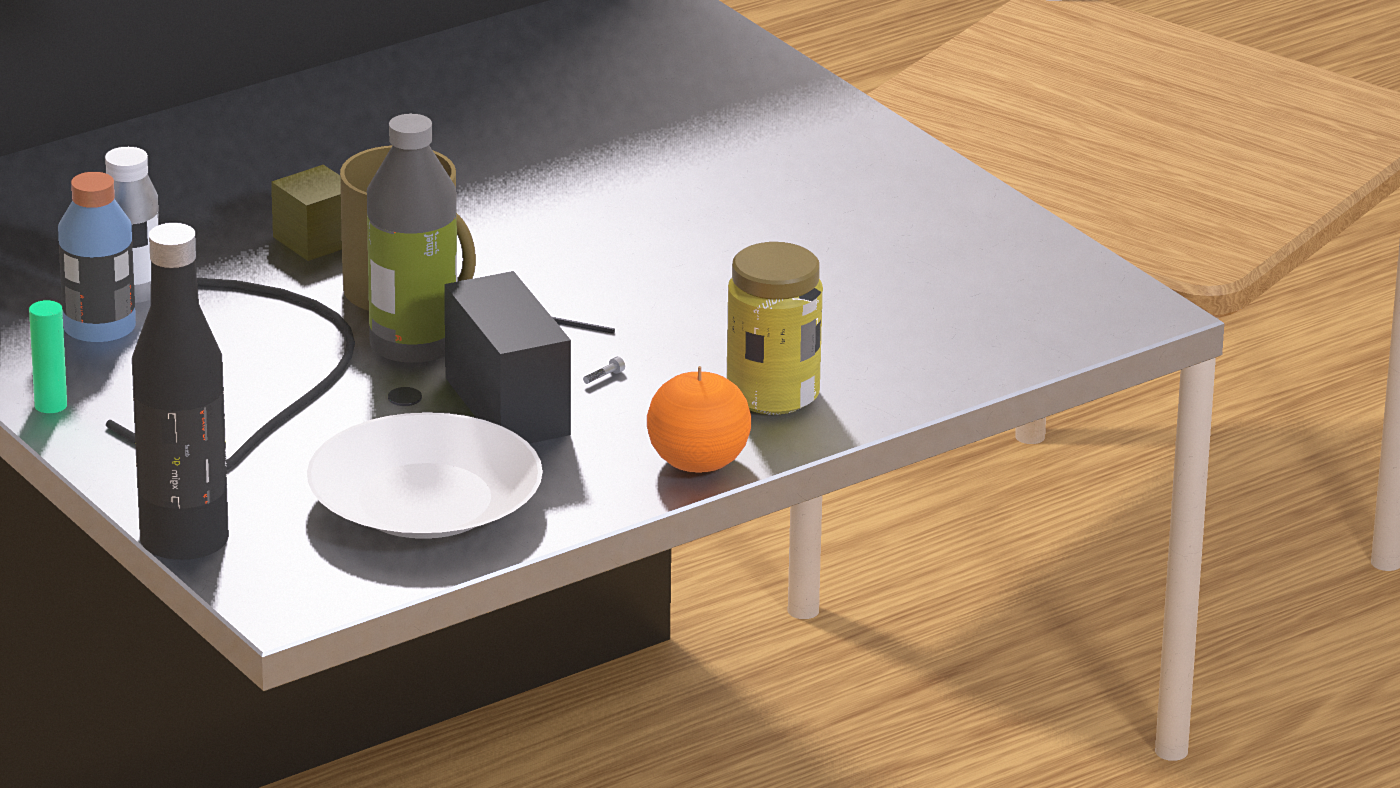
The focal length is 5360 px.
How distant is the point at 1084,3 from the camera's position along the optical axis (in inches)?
188.84

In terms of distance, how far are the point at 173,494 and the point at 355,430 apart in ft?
0.583

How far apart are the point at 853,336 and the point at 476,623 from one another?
81.7 centimetres

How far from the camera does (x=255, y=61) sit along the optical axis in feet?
13.743

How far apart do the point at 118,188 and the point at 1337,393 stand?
163.9 centimetres

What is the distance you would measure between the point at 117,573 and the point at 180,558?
75.5cm

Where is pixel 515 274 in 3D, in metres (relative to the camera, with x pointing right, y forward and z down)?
(-0.130, 3.777, -0.084)

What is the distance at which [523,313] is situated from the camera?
3.728 meters

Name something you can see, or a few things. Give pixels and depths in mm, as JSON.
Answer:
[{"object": "block", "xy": [308, 212], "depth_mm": 3929}, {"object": "plate", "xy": [424, 473], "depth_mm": 3679}]

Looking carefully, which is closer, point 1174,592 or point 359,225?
point 359,225

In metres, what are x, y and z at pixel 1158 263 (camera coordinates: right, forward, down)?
(0.374, 4.376, -0.106)

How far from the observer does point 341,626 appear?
351.7 cm

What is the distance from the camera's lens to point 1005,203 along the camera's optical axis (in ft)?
13.260

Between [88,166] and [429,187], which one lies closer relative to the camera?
[429,187]

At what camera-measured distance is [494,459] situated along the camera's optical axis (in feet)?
12.076

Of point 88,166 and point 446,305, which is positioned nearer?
point 446,305

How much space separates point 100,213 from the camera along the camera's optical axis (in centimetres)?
380.0

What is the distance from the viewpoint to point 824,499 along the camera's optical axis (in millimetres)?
4937
